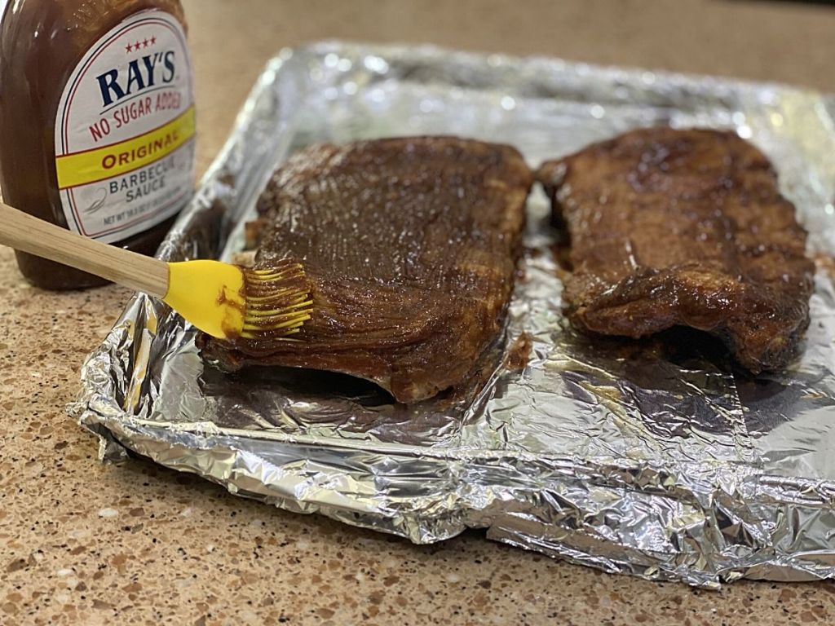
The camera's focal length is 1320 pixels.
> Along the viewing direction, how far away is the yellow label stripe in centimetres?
58.7
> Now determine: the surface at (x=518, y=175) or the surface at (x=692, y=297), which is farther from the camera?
surface at (x=518, y=175)
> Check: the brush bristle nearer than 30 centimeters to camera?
No
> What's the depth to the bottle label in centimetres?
58.4
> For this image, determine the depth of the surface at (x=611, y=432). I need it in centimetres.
55.5
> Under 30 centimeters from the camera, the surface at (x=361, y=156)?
No
